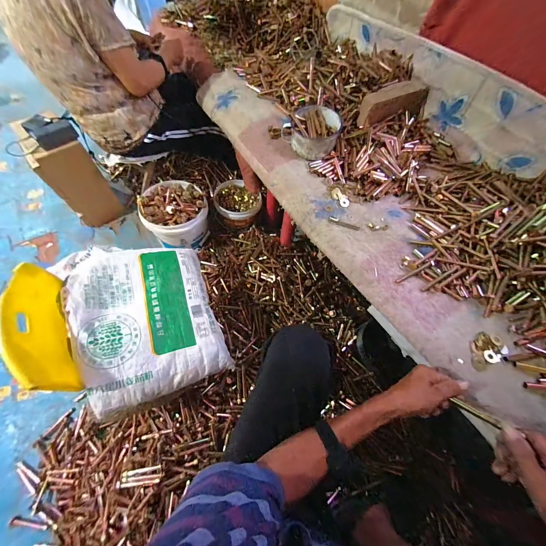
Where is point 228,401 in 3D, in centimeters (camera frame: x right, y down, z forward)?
(-14.2, 41.3, 76.7)

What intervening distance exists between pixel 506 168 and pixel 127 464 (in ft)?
4.757

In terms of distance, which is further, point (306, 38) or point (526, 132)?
point (306, 38)

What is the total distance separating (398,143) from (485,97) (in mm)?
295

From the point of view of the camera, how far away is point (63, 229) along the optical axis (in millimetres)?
1207

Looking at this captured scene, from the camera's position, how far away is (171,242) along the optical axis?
1.014 m

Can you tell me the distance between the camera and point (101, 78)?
2.514ft

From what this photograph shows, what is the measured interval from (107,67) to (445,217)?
43.82 inches

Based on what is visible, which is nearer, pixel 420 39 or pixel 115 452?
pixel 115 452

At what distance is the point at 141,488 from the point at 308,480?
0.562m

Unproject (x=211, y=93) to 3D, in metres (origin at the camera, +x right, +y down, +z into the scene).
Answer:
(-0.247, -0.719, 0.956)

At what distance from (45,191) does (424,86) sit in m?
1.907

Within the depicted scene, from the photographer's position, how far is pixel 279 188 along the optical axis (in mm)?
727

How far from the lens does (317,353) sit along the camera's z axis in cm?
86.3

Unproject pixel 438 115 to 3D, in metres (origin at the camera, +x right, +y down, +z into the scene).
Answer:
(0.584, -0.554, 0.841)

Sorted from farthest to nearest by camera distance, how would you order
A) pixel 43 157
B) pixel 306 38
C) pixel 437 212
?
1. pixel 306 38
2. pixel 43 157
3. pixel 437 212

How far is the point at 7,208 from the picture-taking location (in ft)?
4.126

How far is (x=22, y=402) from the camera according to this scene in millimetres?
846

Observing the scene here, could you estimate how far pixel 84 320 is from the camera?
1.858 ft

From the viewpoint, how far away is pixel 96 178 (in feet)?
3.589

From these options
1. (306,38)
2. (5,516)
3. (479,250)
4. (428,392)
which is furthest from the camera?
(306,38)

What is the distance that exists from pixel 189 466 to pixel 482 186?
114.6cm

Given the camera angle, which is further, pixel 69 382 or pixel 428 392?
pixel 69 382
